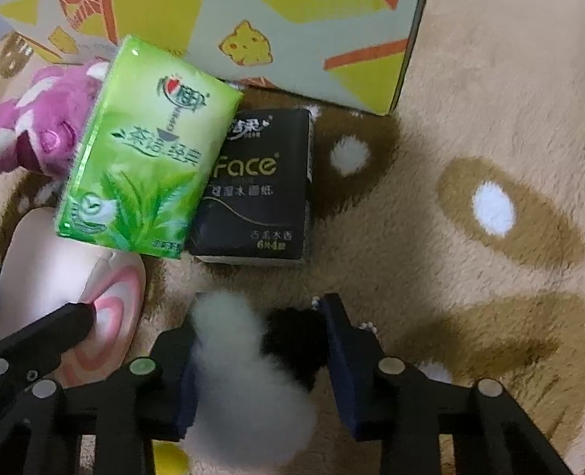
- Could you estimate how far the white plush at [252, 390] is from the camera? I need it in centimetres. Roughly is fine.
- about 10 cm
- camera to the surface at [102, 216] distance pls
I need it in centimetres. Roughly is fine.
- about 10 cm
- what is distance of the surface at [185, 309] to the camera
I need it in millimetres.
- about 143 mm
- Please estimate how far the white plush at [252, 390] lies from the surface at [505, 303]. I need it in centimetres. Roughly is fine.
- about 11 cm
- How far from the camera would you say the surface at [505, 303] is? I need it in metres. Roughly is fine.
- about 0.13 m
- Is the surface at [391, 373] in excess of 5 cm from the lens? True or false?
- true
